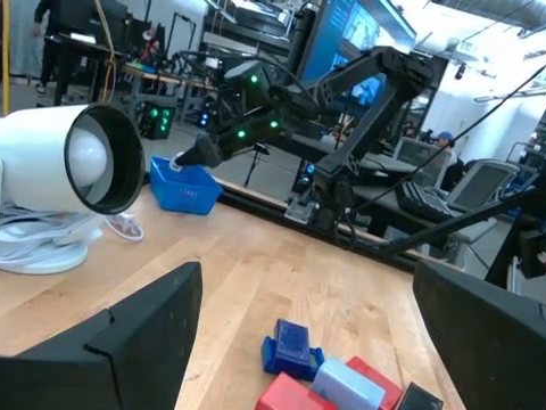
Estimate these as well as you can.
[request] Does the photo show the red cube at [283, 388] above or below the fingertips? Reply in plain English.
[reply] In the photo, the red cube at [283, 388] is below the fingertips.
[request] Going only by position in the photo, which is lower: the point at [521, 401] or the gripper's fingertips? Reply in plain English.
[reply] The point at [521, 401] is lower in the photo.
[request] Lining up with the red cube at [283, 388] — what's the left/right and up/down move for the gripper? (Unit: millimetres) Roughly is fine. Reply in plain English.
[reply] 1 millimetre left and 183 millimetres down to line up with the red cube at [283, 388].
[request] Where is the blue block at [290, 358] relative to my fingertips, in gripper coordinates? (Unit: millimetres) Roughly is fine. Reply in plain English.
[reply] Using the gripper's own axes, the move from the fingertips to the blue block at [290, 358] is 6 millimetres right, 187 millimetres down and 173 millimetres forward.
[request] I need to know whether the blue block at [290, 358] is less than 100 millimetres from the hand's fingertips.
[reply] nope
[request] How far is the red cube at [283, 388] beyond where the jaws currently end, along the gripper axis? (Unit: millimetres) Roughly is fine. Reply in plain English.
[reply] 133 millimetres.
